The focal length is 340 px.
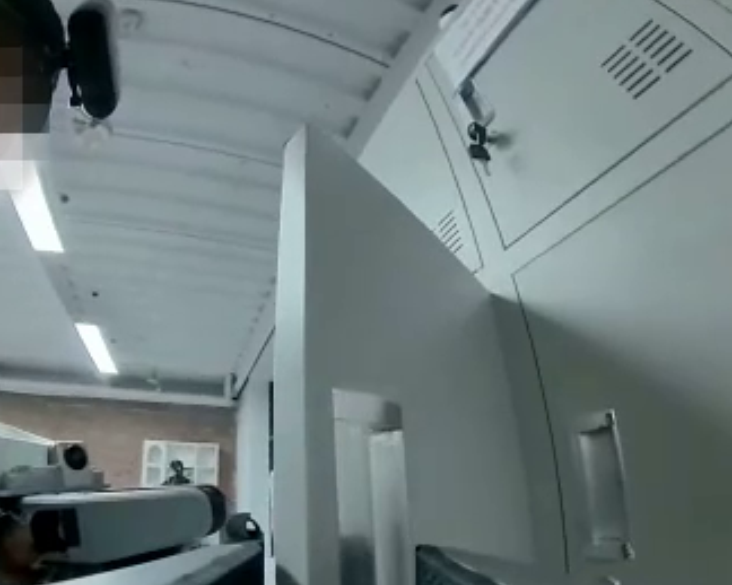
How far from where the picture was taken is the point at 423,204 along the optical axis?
0.486 metres

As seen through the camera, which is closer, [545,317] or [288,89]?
[545,317]

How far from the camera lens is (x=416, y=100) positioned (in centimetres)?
55.7

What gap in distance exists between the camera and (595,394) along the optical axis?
0.219 m

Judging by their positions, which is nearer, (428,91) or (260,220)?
(428,91)

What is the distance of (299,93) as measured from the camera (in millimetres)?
1593

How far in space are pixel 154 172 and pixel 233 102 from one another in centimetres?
63.9

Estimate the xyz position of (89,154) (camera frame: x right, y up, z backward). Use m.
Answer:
(-1.471, 0.842, -1.561)

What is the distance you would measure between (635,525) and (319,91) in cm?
186.1

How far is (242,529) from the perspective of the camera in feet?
5.513

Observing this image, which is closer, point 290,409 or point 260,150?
point 290,409

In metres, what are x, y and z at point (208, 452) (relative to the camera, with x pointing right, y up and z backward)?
(-2.104, -2.065, -3.906)

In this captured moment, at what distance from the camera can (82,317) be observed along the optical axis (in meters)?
2.688

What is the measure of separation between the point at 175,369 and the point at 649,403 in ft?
15.114

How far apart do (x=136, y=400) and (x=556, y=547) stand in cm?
502.3

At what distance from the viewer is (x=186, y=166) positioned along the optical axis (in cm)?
179.8

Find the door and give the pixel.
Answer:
(391, 319)

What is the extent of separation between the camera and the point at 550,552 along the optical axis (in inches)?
7.90
